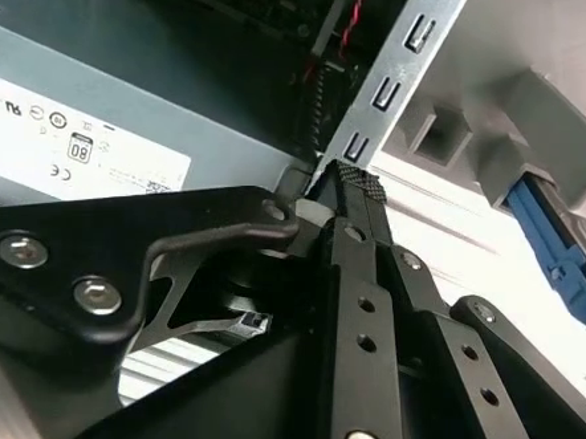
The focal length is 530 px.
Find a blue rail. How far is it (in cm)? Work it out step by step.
Location: (556, 250)
Endpoints: (539, 263), (573, 245)
Size in the image = √((573 − 539)² + (263 − 245)²) = 38 px
Physical size ≈ 2.0 cm
Depth = focal length × physical size / size in the image = 530 × 2.0 / 38 = 27.9 cm
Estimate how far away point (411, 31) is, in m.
0.165
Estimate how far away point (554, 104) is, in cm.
29.0
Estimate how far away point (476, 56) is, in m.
0.332
